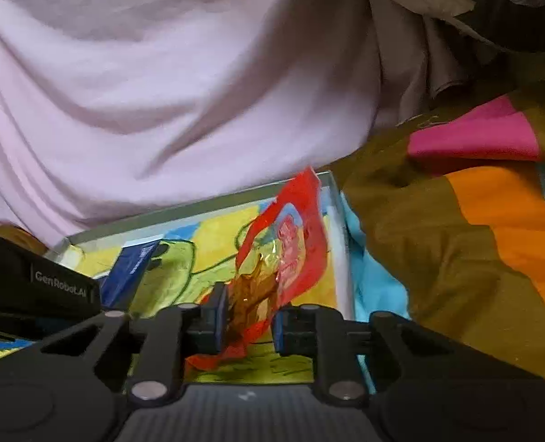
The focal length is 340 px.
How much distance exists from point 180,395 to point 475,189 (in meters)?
0.187

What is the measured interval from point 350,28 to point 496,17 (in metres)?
0.220

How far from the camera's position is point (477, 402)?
4.7 centimetres

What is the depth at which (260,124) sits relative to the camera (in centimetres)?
37.9

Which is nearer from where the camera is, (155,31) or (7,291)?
(7,291)

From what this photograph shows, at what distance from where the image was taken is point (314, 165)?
0.348 metres

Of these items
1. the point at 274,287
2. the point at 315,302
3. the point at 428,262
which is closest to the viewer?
the point at 274,287

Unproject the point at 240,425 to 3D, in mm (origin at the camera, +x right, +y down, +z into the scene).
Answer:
(-5, 34, 48)

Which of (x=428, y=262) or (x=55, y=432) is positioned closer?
(x=55, y=432)

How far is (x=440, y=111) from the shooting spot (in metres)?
0.276

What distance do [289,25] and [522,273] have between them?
0.361m

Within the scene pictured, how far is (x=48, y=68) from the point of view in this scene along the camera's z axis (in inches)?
14.81

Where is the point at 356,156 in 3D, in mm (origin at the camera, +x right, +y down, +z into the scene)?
(79, -60, 304)

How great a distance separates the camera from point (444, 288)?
5.44 inches

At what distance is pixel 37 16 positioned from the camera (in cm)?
35.8

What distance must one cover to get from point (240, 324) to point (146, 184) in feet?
0.984

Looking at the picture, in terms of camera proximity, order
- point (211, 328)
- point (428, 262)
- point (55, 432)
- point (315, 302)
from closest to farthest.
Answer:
point (55, 432) → point (211, 328) → point (428, 262) → point (315, 302)

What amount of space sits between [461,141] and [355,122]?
17.9 centimetres

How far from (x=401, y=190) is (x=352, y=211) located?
38mm

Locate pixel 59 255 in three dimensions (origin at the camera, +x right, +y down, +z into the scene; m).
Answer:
(-0.267, 0.045, 0.363)

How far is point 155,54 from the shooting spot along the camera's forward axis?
378 millimetres

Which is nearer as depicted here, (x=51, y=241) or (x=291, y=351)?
(x=291, y=351)

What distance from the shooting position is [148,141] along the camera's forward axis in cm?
38.4
